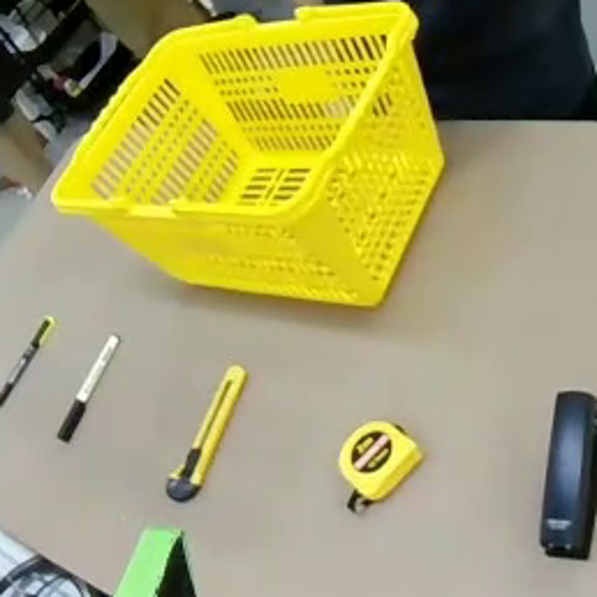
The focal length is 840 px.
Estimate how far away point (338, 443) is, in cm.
72.4
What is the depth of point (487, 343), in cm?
72.3
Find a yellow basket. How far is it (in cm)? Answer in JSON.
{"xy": [264, 149], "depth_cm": 99.5}
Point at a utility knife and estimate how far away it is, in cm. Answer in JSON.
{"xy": [209, 431], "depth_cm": 78.1}
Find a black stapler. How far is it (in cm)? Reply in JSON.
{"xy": [577, 475], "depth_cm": 57.1}
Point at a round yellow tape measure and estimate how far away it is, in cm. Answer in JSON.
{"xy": [376, 459], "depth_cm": 67.6}
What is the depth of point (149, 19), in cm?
223.7
